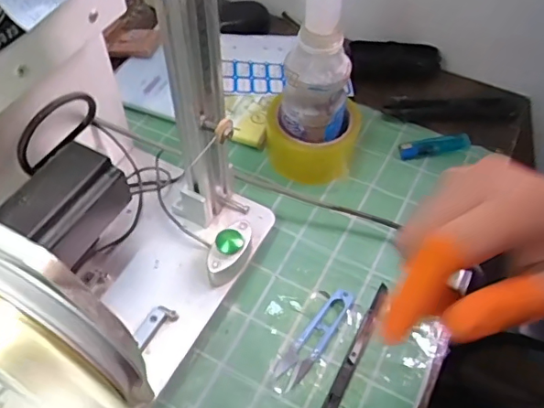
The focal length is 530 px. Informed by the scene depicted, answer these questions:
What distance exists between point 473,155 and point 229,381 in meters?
0.358

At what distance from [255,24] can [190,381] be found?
1.515 ft

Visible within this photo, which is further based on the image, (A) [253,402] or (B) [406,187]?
(B) [406,187]

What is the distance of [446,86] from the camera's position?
2.119 ft

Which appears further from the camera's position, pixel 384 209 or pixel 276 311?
pixel 384 209

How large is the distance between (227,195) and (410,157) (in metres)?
0.210

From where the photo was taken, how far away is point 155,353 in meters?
0.421

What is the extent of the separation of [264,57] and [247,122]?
117 mm

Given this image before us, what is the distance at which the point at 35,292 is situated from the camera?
0.825 ft

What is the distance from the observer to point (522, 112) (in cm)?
61.2

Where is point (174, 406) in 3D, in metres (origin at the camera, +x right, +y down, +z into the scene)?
(-0.077, 0.161, 0.418)

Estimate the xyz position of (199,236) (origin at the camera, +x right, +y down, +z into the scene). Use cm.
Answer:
(-6.8, 3.0, 49.0)

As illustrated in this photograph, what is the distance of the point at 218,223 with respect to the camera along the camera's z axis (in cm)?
50.3

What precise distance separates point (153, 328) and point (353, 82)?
370 millimetres

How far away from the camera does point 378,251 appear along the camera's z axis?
0.505m

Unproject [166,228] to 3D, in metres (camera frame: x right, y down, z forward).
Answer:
(-0.099, 0.023, 0.495)

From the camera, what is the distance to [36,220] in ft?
1.200

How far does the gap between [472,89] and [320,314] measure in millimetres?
367

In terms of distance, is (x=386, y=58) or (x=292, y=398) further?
(x=386, y=58)

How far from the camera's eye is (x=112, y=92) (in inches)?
18.87

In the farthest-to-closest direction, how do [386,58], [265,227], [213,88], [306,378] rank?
[386,58]
[265,227]
[306,378]
[213,88]

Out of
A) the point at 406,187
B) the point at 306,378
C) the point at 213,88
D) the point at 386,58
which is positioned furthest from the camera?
the point at 386,58

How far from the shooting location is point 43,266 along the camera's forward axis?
25.8 cm
